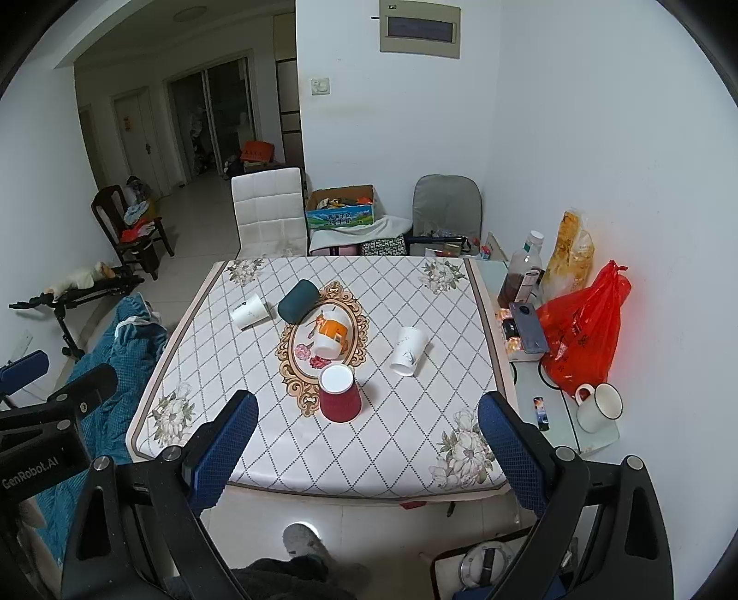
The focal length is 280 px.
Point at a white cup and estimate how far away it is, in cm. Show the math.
Location: (411, 340)
Endpoints: (400, 375), (416, 328)
Size in pixels = √((416 - 400)² + (375 - 328)²) = 50 px
Physical size ≈ 10.9 cm
Distance = focal length · physical size / size in pixels = 280 · 10.9 / 50 = 61.0 cm
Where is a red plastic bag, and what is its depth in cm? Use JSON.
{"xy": [580, 321], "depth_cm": 46.9}
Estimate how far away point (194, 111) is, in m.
3.28
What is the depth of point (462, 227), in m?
1.41
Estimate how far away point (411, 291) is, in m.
0.79
